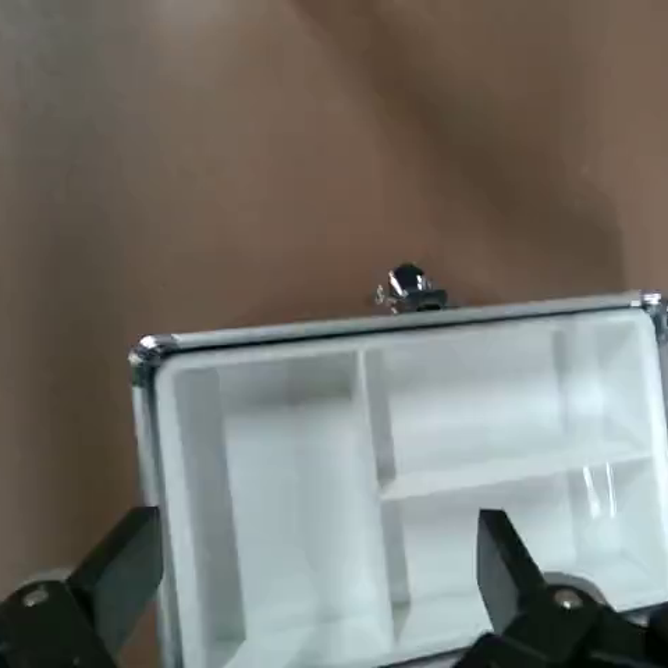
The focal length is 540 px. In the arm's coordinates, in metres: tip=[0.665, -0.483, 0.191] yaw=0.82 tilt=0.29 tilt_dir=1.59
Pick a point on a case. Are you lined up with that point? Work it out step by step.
Case: pixel (323, 459)
Spot straight below the gripper: (292, 461)
Gap right in the picture ≈ 0.015 m
Gap up in the picture ≈ 0.000 m
Picture right, in the arm's axes = (cos(yaw), sin(yaw)) = (cos(0.82), sin(0.82)) = (0.682, 0.731)
Picture up, in the arm's axes = (-sin(yaw), cos(yaw)) = (-0.731, 0.682)
Move = gap right · picture right + gap up · picture up = 0.015 · (0.682, 0.731) + 0.000 · (-0.731, 0.682) = (0.010, 0.011) m
New position = tip + move = (0.665, -0.483) + (0.010, 0.011) = (0.675, -0.472) m
Length of the move = √(0.010² + 0.011²) = 0.015 m
Lined up (within 0.02 m)? 0.015 < 0.02, so yes
